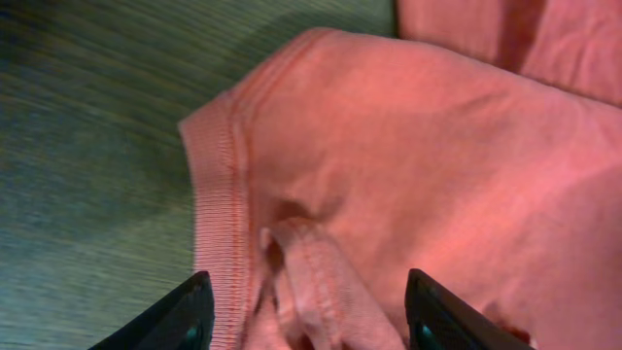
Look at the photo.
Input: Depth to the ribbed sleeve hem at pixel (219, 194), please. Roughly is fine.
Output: 13 centimeters
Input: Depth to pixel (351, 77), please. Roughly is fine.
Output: 14 centimeters
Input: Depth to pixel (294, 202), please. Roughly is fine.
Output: 14 centimeters
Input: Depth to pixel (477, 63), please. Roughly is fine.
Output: 16 centimeters
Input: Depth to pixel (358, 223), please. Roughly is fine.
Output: 15 centimeters
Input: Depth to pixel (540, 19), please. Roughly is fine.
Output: 18 centimeters
